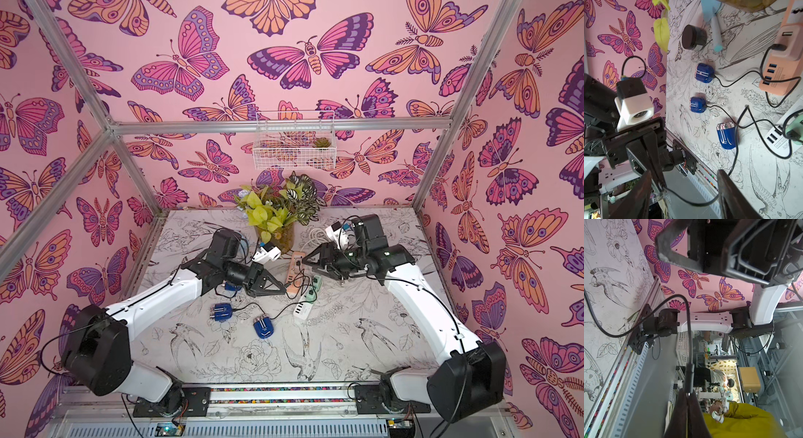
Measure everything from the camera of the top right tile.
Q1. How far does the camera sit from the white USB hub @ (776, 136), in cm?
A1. 25.1

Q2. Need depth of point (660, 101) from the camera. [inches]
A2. 32.2

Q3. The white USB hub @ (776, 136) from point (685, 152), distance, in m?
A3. 0.414

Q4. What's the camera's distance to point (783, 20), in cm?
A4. 22.6

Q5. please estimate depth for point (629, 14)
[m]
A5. 0.607

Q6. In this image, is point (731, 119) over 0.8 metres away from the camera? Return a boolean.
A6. False

